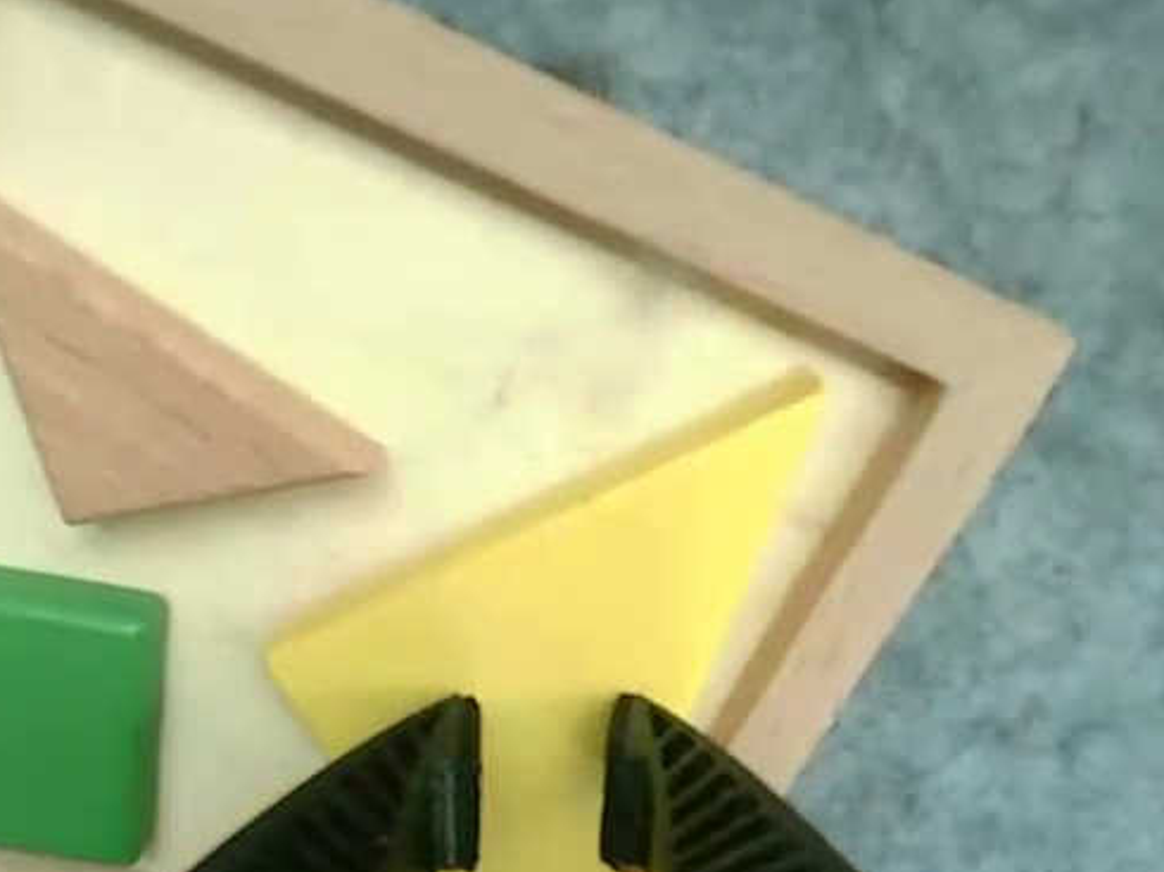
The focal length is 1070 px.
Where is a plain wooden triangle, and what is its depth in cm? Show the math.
Location: (148, 414)
Endpoints: (58, 500), (177, 314)
Apparent size = sqrt((177 - 58)^2 + (500 - 314)^2) = 221 px
Real size: about 2.4 cm
Depth = focal length * real size / apparent size = 1070 * 2.4 / 221 = 11.6 cm
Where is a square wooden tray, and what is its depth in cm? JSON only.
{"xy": [374, 70], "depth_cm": 9.8}
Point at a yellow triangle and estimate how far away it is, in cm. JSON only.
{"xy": [602, 592], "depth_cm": 12.0}
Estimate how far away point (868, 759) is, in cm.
13.7
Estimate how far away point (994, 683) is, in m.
0.132
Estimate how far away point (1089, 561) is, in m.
0.126
